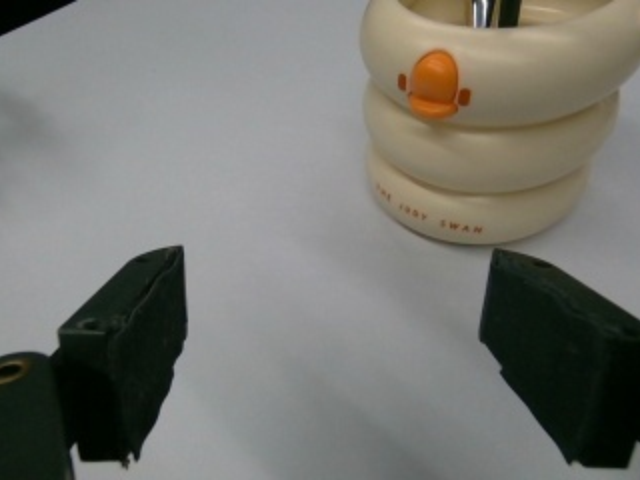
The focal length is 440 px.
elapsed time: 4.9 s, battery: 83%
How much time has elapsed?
The elapsed time is 4.9 s.
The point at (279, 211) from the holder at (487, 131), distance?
12 centimeters
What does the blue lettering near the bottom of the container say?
The lettering isn't blue; it is reddish-orange, and it ends with the word "SWAN".
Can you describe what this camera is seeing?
A cream, ring-shaped container with an orange bird's beak on its front stands on a plain light surface, with a couple of slim items inside it. Two dark gripper fingers reach in from the lower left and lower right, with nothing held between them.
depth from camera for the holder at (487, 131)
16 centimeters
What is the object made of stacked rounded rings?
A pen holder or cup
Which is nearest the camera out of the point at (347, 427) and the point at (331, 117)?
The point at (347, 427)
